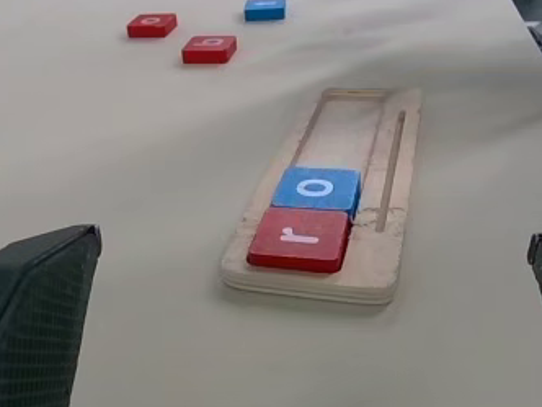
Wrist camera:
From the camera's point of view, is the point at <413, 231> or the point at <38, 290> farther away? The point at <413, 231>.
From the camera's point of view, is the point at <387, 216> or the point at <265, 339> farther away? The point at <387, 216>.
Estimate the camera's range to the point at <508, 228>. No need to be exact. 23 cm.
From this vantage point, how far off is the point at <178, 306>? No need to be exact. 21 cm.
